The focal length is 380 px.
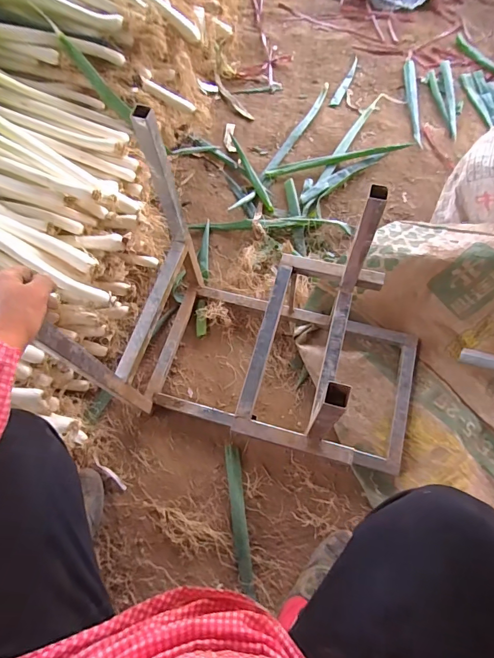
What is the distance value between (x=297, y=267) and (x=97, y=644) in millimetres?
605

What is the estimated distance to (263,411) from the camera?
0.824 meters

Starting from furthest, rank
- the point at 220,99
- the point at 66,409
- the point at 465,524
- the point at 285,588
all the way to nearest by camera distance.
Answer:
the point at 220,99 → the point at 66,409 → the point at 285,588 → the point at 465,524

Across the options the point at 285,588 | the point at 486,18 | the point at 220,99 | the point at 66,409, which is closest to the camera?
the point at 285,588

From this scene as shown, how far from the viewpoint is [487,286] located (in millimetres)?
807

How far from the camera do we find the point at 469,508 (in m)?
0.359

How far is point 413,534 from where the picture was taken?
0.364 metres

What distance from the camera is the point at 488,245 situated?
2.625ft

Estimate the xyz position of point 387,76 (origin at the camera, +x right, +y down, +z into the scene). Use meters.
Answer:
(0.456, -0.824, 1.247)

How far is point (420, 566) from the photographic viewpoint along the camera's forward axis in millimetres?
351

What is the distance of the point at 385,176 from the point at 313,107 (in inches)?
13.14

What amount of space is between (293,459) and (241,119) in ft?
3.293

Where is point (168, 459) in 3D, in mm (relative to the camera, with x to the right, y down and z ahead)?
(-162, 269, 792)

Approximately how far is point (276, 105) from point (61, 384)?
103.6 cm

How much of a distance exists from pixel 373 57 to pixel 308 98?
11.68 inches

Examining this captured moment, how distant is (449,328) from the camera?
0.853 m

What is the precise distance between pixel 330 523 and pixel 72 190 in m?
0.828

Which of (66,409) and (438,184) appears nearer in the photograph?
(66,409)

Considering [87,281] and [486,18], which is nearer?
[87,281]

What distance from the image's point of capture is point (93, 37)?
850mm

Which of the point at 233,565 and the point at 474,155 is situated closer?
the point at 233,565

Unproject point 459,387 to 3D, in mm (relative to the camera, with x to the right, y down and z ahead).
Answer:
(453, 125, 818)

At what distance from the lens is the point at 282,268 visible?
725mm
